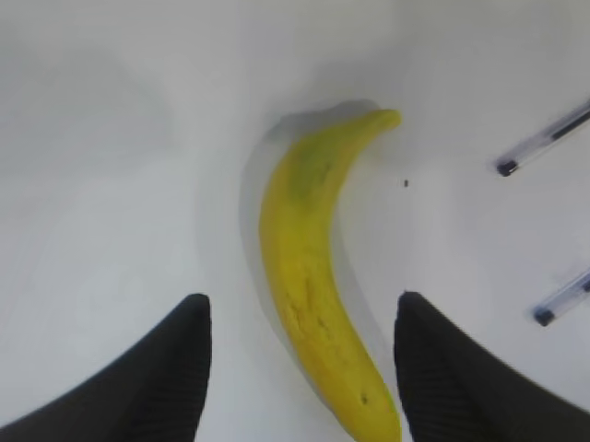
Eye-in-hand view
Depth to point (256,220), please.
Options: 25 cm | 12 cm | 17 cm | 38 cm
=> 25 cm
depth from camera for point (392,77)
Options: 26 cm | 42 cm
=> 26 cm
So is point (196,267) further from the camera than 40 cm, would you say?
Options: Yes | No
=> No
